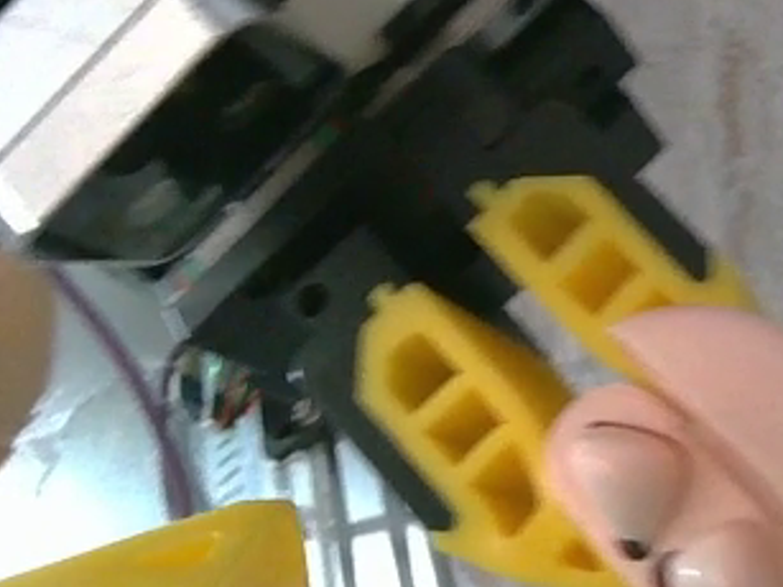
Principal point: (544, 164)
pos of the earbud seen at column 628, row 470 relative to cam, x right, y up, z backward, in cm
(1.1, -4.1, -13.3)
